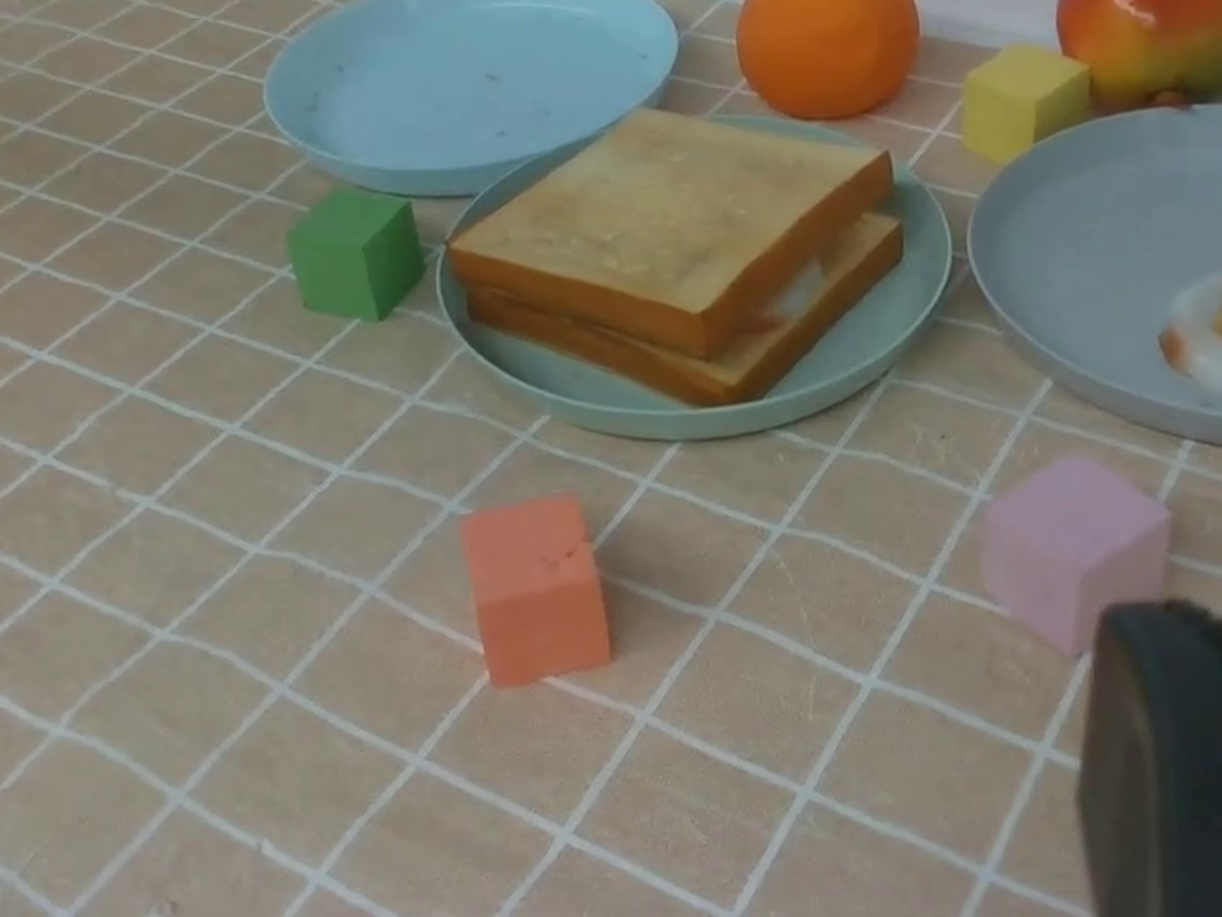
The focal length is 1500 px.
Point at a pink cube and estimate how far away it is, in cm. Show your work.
Position in the image: (1071, 548)
Edges: (998, 604), (1146, 494)
Size in pixels = √((1146 - 998)² + (604 - 494)²) = 184 px
Real size ≈ 5.0 cm
Depth = focal length · real size / size in pixels = 1500 · 5.0 / 184 = 40.8 cm
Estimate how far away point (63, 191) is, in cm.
65.6
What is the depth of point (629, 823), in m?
0.38
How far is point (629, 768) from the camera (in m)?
0.40
